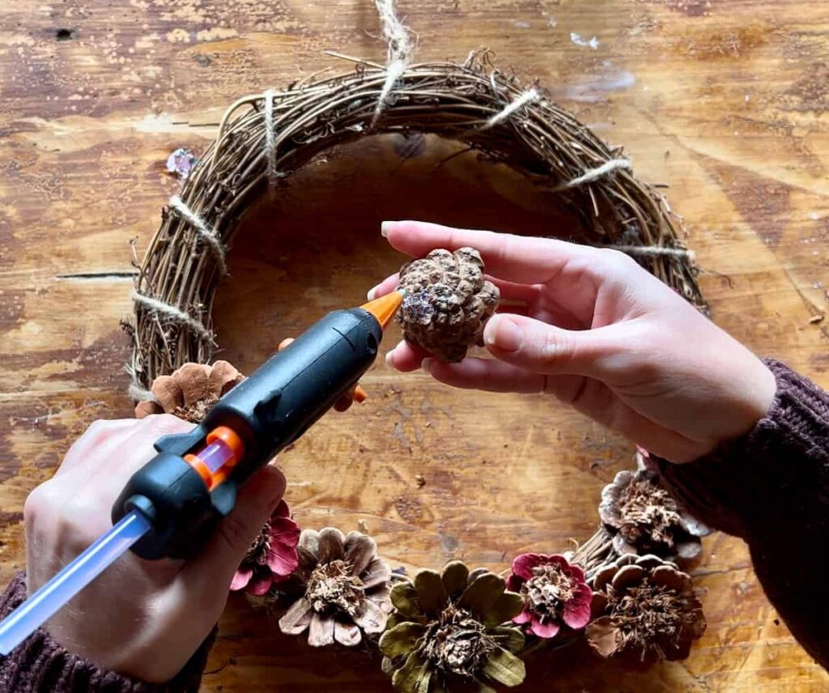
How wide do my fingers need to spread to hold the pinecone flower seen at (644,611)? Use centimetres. Looks like 5.4 centimetres.
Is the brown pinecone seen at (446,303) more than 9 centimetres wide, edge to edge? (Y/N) N.
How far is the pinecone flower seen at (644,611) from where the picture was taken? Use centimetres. 56.1 centimetres.
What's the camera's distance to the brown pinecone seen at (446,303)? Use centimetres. I'd say 49.4 centimetres.
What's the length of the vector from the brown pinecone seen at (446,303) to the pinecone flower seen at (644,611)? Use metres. The distance is about 0.181 metres.
